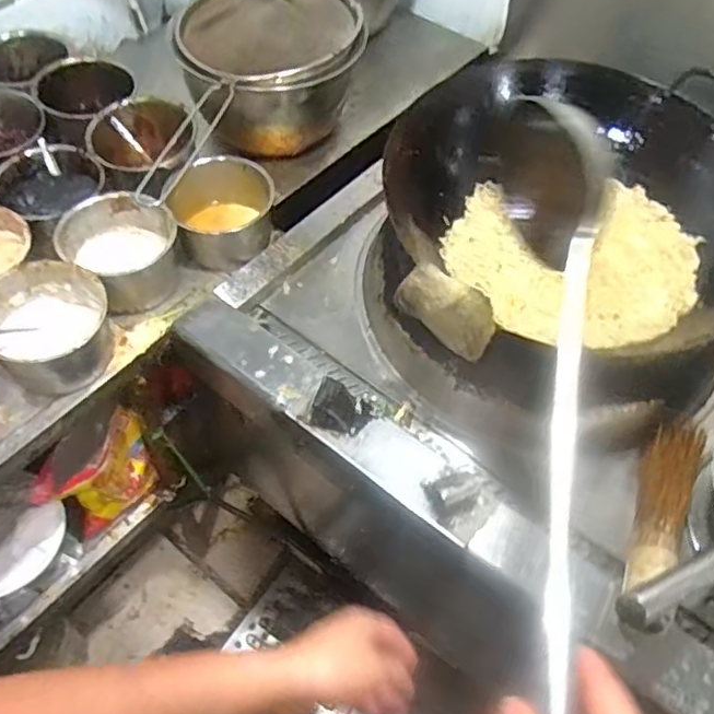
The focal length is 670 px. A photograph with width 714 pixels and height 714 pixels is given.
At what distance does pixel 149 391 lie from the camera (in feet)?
3.42

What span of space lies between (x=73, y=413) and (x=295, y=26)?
2.389ft

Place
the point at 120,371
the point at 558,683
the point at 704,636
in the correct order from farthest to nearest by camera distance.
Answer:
the point at 120,371 > the point at 704,636 > the point at 558,683

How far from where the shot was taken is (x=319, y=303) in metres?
1.01

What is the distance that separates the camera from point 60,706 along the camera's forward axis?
372 mm

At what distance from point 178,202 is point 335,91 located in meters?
0.30

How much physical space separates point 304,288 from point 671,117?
0.57 metres

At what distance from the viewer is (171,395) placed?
1.13 meters

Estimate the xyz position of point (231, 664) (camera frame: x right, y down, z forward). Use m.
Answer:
(-0.085, 0.208, 0.439)

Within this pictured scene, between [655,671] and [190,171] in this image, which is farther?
[190,171]

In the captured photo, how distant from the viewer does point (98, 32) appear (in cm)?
130.8

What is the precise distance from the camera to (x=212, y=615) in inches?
56.81

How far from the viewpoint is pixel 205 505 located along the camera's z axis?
5.216 feet

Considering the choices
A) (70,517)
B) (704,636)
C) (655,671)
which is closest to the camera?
(655,671)

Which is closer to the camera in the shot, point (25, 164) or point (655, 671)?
point (655, 671)

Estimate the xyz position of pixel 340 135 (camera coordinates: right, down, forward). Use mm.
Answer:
(-28, -365, 1148)

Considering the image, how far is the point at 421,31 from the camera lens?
1.36 m

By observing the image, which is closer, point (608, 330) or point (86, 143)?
point (608, 330)

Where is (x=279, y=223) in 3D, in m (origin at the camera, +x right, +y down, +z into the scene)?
(-0.117, -0.198, 1.027)

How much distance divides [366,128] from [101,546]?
2.770ft

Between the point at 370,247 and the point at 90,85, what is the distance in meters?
0.51

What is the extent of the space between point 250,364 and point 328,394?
12.6cm

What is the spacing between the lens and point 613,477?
34.24 inches
